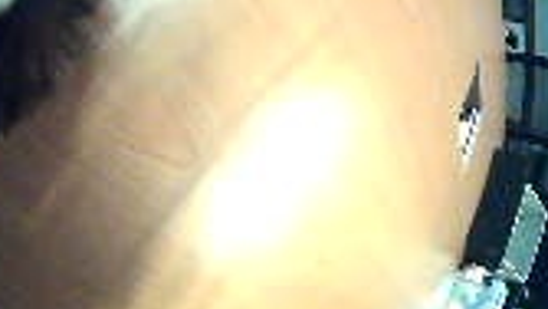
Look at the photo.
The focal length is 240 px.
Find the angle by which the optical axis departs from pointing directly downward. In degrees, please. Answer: 37 deg
